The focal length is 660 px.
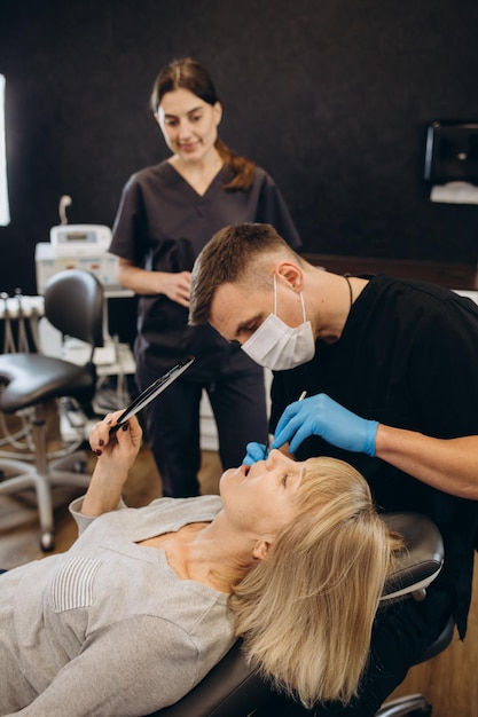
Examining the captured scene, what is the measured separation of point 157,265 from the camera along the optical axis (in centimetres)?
205

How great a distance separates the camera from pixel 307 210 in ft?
10.8

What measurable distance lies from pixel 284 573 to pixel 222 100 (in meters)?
2.72

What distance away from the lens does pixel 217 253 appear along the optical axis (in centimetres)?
131

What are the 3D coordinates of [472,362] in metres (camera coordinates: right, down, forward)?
(0.41, 0.01, 1.16)

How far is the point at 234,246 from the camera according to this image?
1.30m

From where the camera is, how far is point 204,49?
3.20m

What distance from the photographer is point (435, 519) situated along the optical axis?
128cm

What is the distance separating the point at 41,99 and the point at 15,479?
2042 mm

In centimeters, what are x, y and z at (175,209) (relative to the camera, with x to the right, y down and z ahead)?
(-19, -46, 201)

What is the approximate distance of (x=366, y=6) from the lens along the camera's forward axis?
295 centimetres

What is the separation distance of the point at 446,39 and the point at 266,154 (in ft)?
3.11

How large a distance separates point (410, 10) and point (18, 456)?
2.65 m

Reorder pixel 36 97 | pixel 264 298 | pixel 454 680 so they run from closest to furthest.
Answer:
pixel 264 298 → pixel 454 680 → pixel 36 97

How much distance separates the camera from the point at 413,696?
1680mm

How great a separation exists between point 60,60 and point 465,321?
9.67 ft

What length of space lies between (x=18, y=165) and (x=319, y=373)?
2.78 metres

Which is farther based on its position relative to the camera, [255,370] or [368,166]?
[368,166]

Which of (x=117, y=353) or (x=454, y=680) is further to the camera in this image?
(x=117, y=353)

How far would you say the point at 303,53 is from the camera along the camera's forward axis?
10.1 ft

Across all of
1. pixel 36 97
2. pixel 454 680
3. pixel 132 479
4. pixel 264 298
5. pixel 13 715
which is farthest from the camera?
pixel 36 97

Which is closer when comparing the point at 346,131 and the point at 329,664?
the point at 329,664

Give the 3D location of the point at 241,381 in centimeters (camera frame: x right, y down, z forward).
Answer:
(1, 7, 204)
